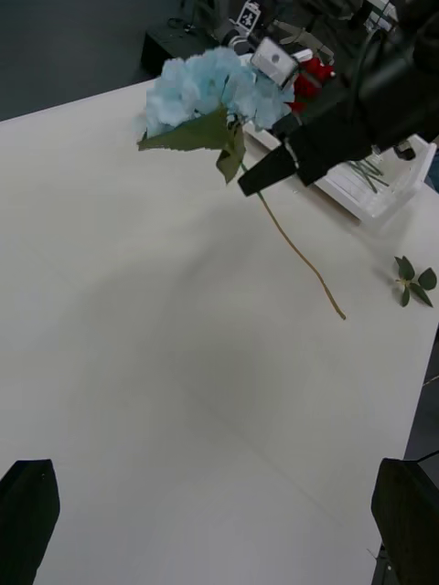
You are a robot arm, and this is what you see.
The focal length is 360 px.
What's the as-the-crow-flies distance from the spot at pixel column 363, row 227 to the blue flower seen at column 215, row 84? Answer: 49 centimetres
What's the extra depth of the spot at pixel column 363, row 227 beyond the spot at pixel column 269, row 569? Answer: 38 centimetres
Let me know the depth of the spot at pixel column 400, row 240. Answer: 74 centimetres
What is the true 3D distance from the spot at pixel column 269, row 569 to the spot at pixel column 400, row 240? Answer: 64 centimetres
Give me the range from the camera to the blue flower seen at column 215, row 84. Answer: 33 centimetres
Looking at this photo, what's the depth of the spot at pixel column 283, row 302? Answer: 53 centimetres
